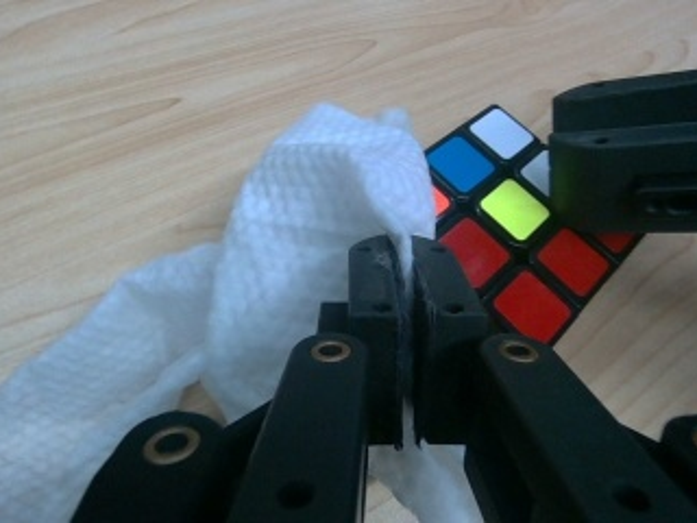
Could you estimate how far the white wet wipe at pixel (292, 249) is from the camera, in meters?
0.096 meters
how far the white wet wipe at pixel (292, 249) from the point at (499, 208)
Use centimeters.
5.6 centimeters
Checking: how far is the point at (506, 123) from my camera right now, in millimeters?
132 millimeters
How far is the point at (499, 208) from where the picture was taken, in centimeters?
11.9 centimeters
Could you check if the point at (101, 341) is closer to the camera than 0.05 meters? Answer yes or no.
no
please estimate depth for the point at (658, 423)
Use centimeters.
15.9 centimeters
